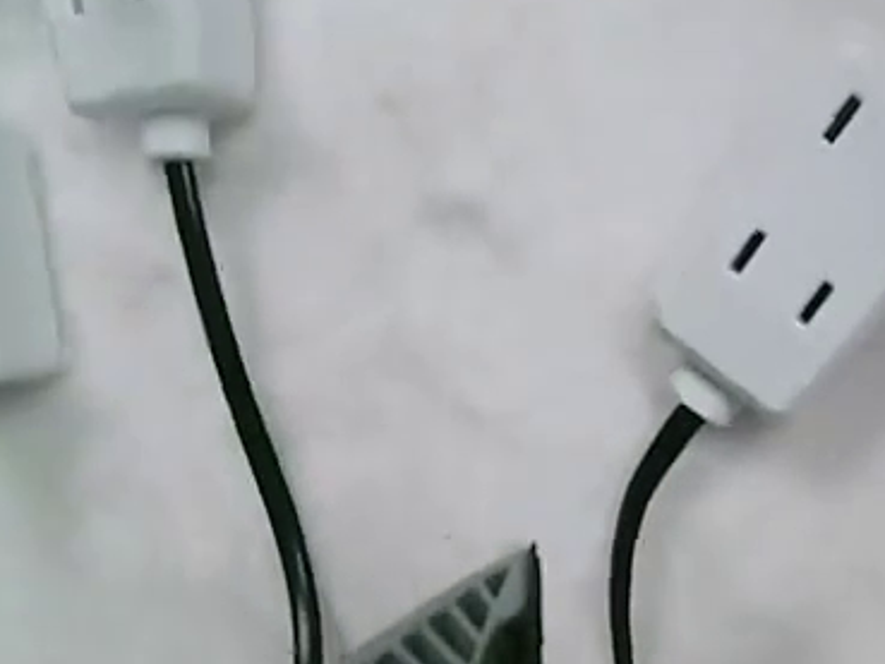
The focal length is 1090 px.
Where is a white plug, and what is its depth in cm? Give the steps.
Location: (835, 188)
Endpoints: (712, 183), (876, 312)
Size in pixels = √((876 - 712)² + (312 - 183)²) = 209 px
True size ≈ 3.0 cm
Depth = focal length × true size / size in pixels = 1090 × 3.0 / 209 = 15.6 cm
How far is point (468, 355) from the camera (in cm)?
17.4
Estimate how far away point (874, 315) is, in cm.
15.4
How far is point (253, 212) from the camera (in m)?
0.180
